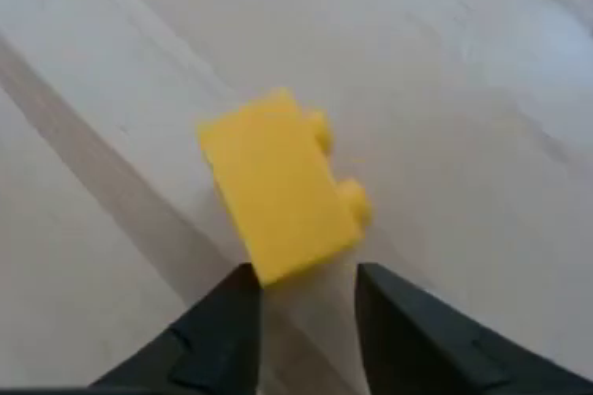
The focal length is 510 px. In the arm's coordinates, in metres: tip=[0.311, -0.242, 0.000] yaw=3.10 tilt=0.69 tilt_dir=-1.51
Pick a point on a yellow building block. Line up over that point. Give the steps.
Yellow building block: pixel (280, 206)
Going straight down, the gripper lands at: (314, 288)
Gap right in the image ≈ -0.005 m
Gap up in the image ≈ 0.011 m
Image right, in the arm's axes = (cos(yaw), sin(yaw)) = (cos(3.10), sin(3.10)) = (-0.999, 0.042)
Image up, in the arm's axes = (-sin(yaw), cos(yaw)) = (-0.042, -0.999)
Move = gap right · image right + gap up · image up = -0.005 · (-0.999, 0.042) + 0.011 · (-0.042, -0.999) = (0.005, -0.011) m
Target = tip + move = (0.311, -0.242) + (0.005, -0.011) = (0.316, -0.253) m
Length of the move = √(0.005² + (-0.011)²) = 0.012 m
Lined up before the move (within 0.02 m)? 0.012 < 0.02, so yes
